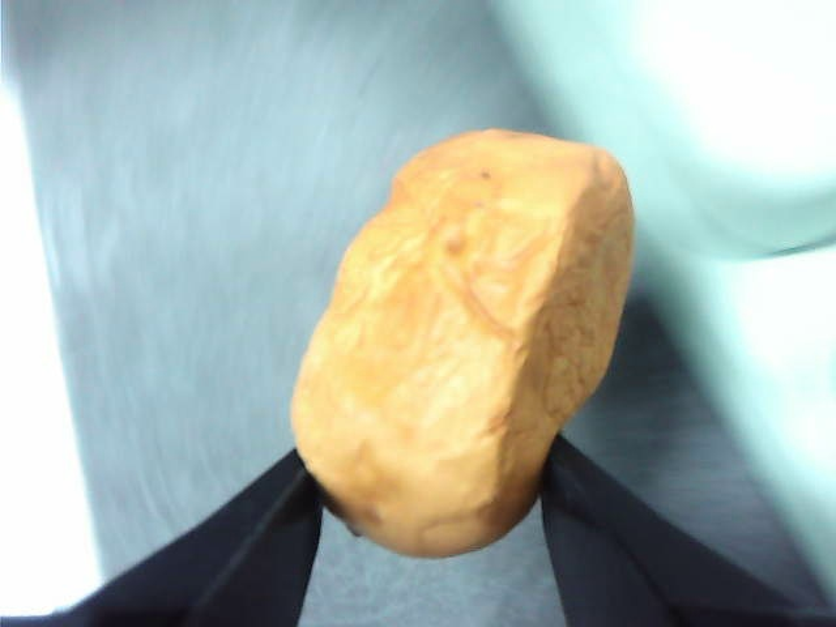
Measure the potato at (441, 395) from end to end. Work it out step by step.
Physical size ≈ 7.3 cm
Edge pixels: (382, 544), (545, 138)
Size in pixels = √((545 - 382)² + (544 - 138)²) = 437 px
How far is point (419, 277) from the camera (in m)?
0.090
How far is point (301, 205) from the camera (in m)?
0.248
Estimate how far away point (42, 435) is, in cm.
22.3
